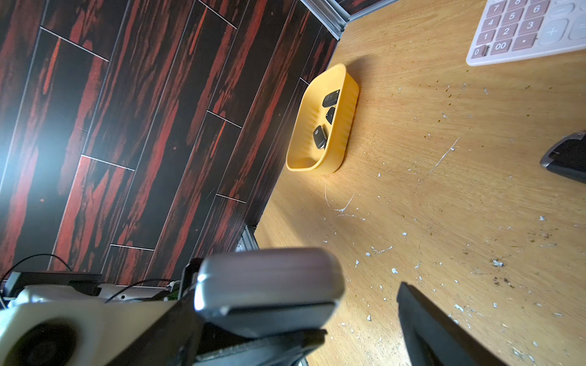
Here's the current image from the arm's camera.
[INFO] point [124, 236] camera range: 61.7 centimetres
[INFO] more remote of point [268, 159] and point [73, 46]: point [268, 159]
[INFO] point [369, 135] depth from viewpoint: 41.9 centimetres
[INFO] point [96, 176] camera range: 54.4 centimetres
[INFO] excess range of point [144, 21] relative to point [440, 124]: 17.9 centimetres
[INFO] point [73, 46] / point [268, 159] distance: 52.9 centimetres
